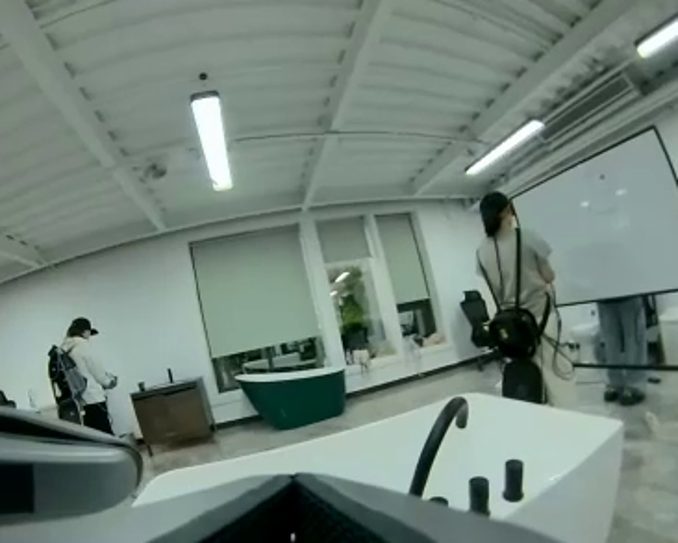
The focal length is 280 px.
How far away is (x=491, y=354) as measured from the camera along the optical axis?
4.035m

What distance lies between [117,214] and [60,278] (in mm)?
1326

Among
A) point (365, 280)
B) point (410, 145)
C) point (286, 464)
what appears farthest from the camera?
point (365, 280)

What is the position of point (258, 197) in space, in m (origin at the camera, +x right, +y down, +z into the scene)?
(-1.023, -0.991, 3.590)

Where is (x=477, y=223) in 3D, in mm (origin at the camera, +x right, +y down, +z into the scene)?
(2352, -872, 4741)

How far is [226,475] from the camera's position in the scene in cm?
79.6

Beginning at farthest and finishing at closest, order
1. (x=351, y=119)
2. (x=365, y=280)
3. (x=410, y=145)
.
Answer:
(x=365, y=280) > (x=410, y=145) > (x=351, y=119)

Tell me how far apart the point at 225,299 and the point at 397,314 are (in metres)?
2.409

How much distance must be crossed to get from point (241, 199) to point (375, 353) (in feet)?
9.082

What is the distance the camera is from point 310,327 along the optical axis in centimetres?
369.4

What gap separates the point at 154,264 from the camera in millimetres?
3177

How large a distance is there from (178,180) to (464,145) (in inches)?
126.11

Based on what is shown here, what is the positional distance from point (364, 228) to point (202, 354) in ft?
9.428

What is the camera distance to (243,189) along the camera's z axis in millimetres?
3328

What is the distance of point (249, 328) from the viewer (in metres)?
3.437

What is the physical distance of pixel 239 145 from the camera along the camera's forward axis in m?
2.554

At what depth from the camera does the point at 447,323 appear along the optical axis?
13.647ft

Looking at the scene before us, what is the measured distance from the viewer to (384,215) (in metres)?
4.426

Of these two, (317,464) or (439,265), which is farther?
(439,265)

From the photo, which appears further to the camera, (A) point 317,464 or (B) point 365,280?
(B) point 365,280

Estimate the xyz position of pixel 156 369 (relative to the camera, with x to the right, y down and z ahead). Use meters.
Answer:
(-2.259, 1.152, 2.865)

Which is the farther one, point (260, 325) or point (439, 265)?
point (439, 265)

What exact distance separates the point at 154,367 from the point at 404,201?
432.4 cm
